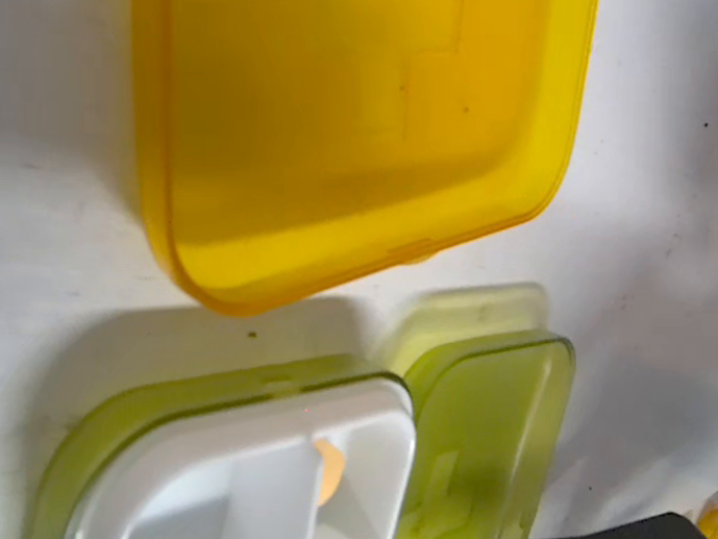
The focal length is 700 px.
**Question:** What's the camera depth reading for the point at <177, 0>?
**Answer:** 0.083 m

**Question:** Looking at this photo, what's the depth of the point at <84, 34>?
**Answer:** 0.078 m

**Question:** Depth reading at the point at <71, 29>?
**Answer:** 0.077 m

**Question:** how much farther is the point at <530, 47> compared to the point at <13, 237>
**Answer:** 0.064 m

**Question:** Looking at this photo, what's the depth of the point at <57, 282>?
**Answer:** 0.085 m

